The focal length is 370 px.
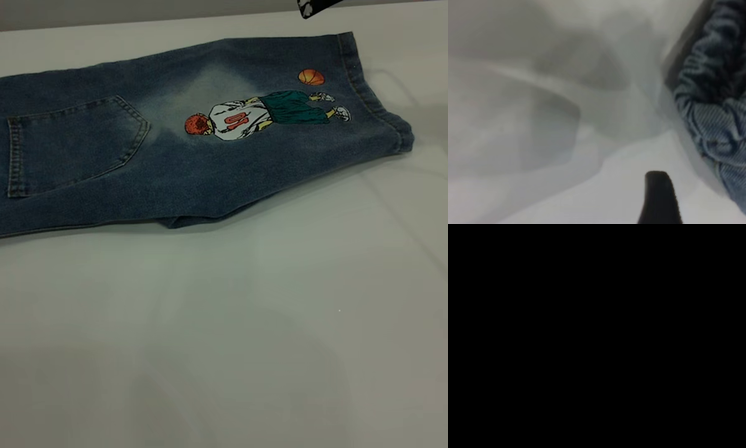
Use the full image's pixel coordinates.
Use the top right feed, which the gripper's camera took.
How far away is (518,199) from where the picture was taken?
129mm

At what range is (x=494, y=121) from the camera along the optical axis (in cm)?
11.0

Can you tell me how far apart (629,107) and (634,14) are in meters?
0.037

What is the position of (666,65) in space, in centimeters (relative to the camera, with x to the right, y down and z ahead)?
(2.8, -1.9, 14.9)

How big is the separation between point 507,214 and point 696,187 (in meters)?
0.128

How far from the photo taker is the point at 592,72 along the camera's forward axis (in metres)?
0.123

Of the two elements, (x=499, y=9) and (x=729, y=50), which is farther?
(x=729, y=50)

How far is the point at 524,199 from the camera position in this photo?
0.428ft

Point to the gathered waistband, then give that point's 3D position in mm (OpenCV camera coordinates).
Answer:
[737,88], at (59, -10, 154)

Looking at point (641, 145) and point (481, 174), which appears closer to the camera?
point (481, 174)

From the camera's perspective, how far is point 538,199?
0.442ft

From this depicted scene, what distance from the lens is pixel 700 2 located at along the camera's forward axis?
14.2 cm

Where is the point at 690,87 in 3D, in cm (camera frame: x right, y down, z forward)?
(3.9, -1.0, 15.2)

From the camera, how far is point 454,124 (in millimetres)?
100

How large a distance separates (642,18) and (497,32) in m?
0.053

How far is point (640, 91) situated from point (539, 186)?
0.174 feet

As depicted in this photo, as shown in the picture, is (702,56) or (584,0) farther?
(702,56)

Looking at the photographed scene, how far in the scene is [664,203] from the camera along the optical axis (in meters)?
0.101
